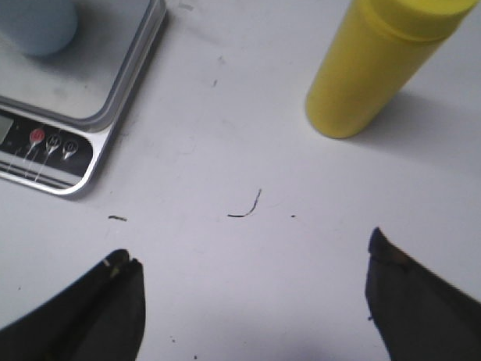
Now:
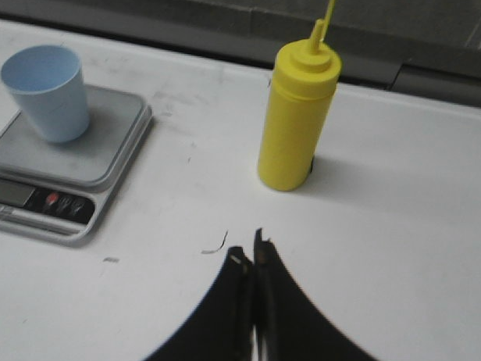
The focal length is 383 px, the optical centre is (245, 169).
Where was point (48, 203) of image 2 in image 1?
[32, 143]
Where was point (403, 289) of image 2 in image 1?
[471, 281]
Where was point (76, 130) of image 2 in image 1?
[59, 39]
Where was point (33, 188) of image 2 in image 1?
[10, 120]
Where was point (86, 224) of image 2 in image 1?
[82, 175]
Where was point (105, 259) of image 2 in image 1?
[110, 217]
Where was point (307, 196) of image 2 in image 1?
[366, 146]
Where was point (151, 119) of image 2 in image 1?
[165, 14]
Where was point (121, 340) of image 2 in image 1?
hidden
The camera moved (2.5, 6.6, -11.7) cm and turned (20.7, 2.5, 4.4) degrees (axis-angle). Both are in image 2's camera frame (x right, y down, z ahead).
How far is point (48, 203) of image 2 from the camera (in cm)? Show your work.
Same point in image 1: (32, 143)
Lens distortion: small
With the camera's turn undone = (32, 143) rotated by (-20.7, -2.5, -4.4) degrees = (2, 305)
Shift in y = 305 − 203 = 102 px
Pixels from centre = 305 − 169 = 136 px
Depth = (focal length × move down − pixels from centre × move ahead) ÷ shift = (383 × 6.6 − 136 × (-11.7)) ÷ 102 = (2527.8 − (-1591.2)) ÷ 102 = 4119 ÷ 102 = 40.4 cm
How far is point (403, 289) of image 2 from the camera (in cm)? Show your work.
Same point in image 1: (471, 281)
Lens distortion: small
With the camera's turn undone = (471, 281) rotated by (-20.7, -2.5, -4.4) degrees = (503, 429)
Shift in y = 429 − 289 = 140 px
Pixels from centre = 429 − 169 = 260 px
Depth = (focal length × move down − pixels from centre × move ahead) ÷ shift = (383 × 6.6 − 260 × (-11.7)) ÷ 140 = (2527.8 − (-3042)) ÷ 140 = 5569.8 ÷ 140 = 39.8 cm
